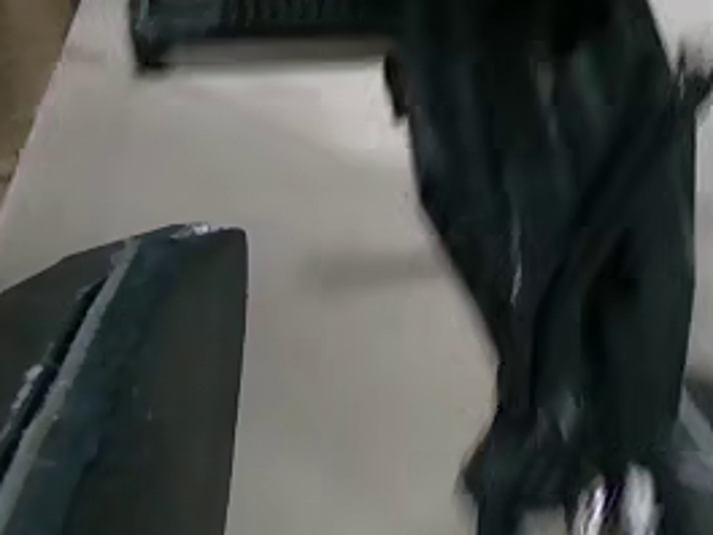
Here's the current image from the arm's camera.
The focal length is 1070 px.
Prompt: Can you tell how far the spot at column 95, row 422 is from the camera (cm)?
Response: 6.7 centimeters.

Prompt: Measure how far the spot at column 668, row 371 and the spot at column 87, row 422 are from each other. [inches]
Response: 2.8 inches.

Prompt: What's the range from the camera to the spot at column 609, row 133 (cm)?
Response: 13.2 centimeters.

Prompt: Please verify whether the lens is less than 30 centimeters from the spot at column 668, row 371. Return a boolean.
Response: True

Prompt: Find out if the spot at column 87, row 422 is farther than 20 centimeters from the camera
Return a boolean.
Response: False

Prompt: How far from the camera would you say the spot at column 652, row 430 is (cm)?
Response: 11.3 centimeters.

